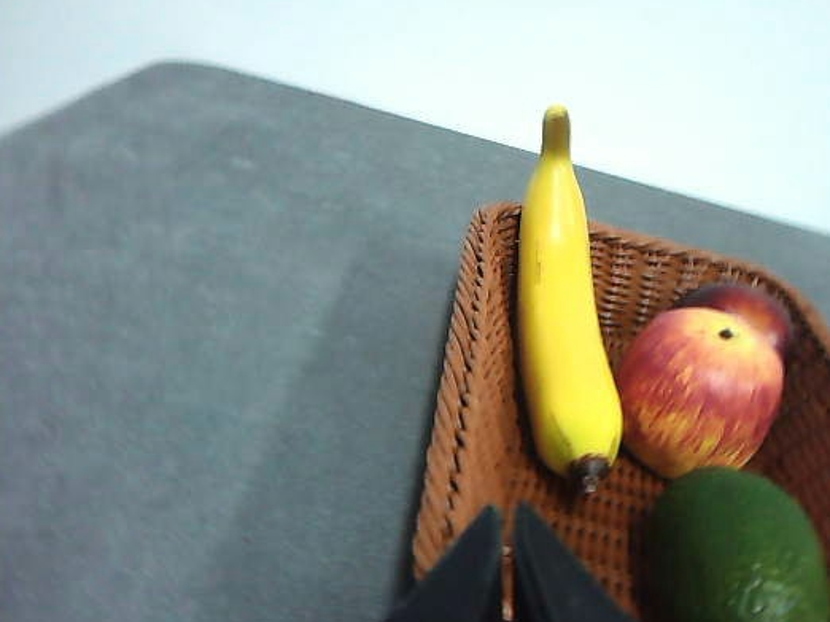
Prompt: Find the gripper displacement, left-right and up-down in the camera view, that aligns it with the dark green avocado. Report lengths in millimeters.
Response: 70 mm to the right, 70 mm down

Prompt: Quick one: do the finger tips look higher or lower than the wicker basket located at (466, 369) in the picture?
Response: lower

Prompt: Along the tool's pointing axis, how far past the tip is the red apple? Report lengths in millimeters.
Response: 165 mm

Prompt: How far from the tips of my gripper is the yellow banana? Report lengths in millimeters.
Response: 209 mm

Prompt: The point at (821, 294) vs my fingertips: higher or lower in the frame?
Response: higher

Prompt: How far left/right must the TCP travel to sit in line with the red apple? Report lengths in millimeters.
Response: 78 mm to the right

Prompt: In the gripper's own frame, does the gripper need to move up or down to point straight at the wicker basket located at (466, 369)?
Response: down

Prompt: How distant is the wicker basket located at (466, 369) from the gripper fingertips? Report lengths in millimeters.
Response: 142 mm

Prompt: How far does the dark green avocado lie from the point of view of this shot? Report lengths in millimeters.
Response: 223 mm

